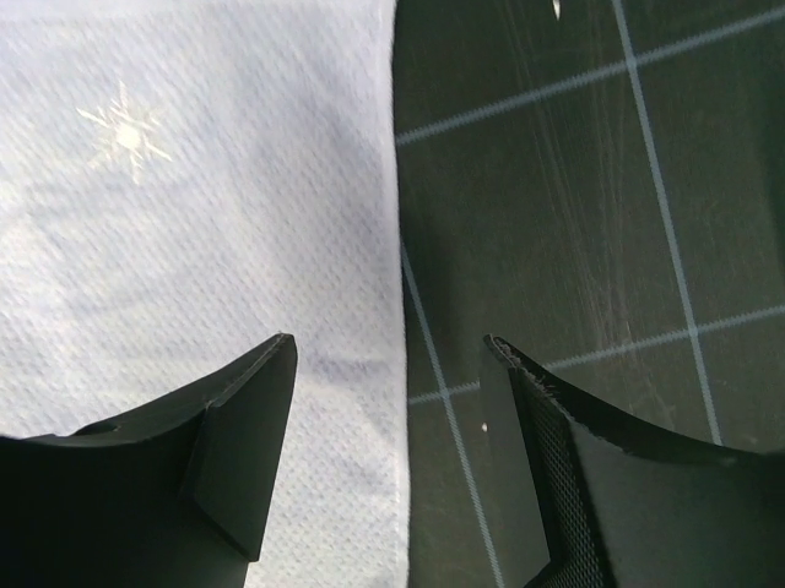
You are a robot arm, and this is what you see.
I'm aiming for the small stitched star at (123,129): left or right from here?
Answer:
left
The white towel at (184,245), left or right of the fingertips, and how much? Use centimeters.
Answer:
9.2 cm left
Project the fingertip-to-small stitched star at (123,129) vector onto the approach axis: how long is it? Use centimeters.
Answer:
approximately 10.8 cm
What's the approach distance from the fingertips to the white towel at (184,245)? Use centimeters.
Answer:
approximately 7.2 cm
